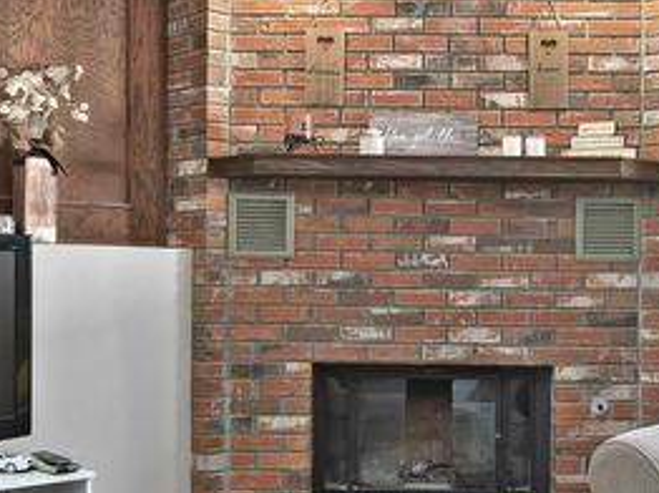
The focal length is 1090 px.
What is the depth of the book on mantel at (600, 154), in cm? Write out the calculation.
Opposite edges: (565, 153), (635, 153)
Actual size ≈ 26.3 cm
Apparent size = 635 − 565 = 70 px
Depth = focal length × actual size ÷ apparent size = 1090 × 26.3 ÷ 70 = 409.5 cm
